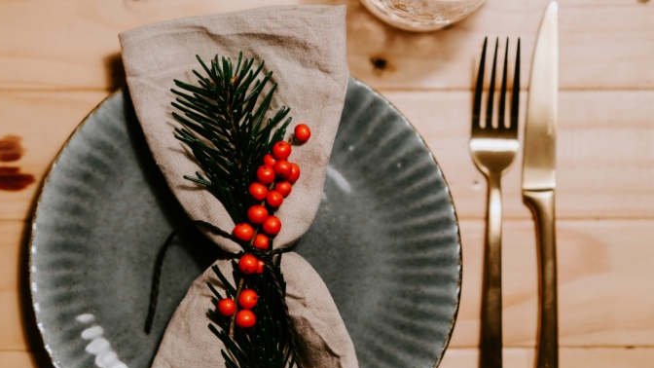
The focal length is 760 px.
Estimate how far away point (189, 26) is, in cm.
38.7
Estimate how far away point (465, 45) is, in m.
0.435
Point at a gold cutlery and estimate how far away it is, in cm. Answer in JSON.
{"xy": [492, 166], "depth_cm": 42.3}
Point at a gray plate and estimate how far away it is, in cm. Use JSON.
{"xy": [343, 242], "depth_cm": 41.3}
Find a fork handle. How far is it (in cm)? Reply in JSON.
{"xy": [490, 319], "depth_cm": 41.5}
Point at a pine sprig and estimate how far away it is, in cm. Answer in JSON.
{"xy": [228, 176], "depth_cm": 37.6}
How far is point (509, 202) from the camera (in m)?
0.429
